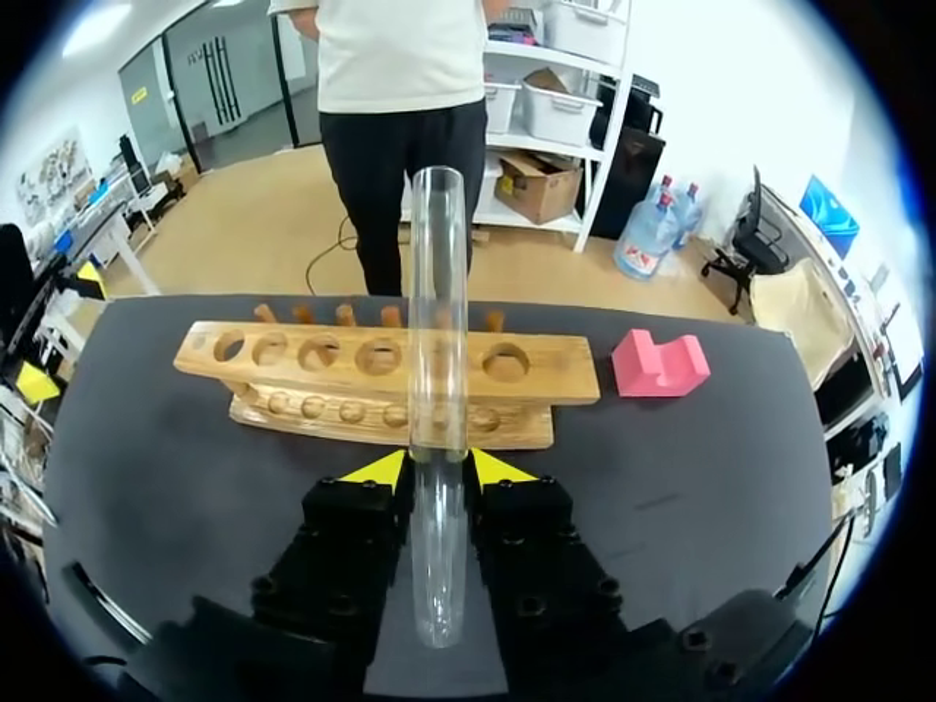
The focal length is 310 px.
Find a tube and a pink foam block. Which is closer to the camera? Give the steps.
Tube: at (436, 242), depth ≈ 11.6 cm
Pink foam block: at (651, 369), depth ≈ 19.4 cm
Comparison: 11.6 < 19.4
Closer to the camera: tube
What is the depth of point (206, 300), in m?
0.273
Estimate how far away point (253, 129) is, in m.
2.310
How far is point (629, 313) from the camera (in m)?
0.275
